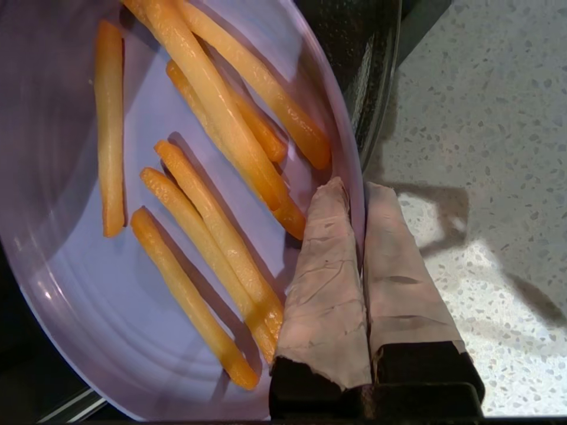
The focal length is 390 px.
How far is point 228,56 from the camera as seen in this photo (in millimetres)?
148

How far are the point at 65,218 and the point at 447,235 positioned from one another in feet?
0.656

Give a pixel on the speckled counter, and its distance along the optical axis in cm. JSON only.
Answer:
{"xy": [528, 176], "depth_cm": 16.4}

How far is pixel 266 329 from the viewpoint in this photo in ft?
0.521

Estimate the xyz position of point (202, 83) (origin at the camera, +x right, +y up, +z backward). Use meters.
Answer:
(-0.031, 0.050, -0.151)

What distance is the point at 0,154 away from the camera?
0.644 feet

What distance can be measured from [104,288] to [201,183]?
0.086 m

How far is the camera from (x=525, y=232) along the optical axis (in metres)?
0.169

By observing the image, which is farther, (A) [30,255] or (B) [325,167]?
(A) [30,255]

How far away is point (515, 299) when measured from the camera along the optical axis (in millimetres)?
178

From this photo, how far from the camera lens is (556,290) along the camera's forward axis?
167 millimetres

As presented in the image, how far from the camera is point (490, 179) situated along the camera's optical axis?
0.566 feet

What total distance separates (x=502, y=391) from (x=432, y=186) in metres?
0.116

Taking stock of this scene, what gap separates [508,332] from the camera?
183 millimetres

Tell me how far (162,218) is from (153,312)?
5.1cm

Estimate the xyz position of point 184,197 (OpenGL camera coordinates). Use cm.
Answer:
(-4.5, 0.7, -18.2)
